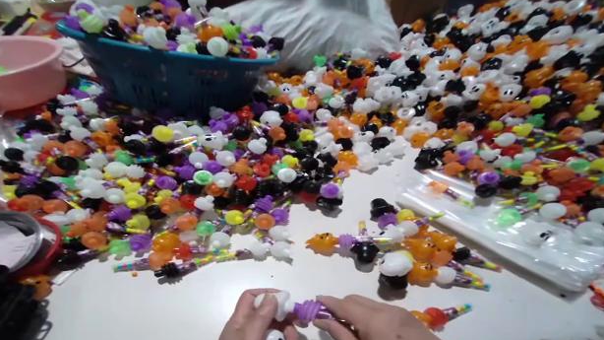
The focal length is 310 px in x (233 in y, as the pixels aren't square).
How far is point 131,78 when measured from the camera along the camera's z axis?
0.574 meters

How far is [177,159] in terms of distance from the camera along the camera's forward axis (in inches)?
21.33

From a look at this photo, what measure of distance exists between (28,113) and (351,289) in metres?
0.877

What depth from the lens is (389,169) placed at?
67.5 centimetres

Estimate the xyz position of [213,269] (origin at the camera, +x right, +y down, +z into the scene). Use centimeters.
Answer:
(-12.9, 19.2, 42.0)

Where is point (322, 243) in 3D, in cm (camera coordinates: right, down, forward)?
(3.2, 14.7, 45.5)

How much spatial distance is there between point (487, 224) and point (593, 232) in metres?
0.134

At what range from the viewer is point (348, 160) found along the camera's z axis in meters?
0.656

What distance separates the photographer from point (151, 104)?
1.990 feet

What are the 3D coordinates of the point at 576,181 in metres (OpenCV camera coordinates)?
(0.448, 0.032, 0.552)

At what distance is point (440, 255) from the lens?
0.458 metres

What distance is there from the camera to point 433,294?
0.411 m

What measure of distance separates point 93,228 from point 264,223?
253 mm

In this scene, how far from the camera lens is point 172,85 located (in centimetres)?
57.9

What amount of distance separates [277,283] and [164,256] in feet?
0.569

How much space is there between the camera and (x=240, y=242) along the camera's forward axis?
465 millimetres
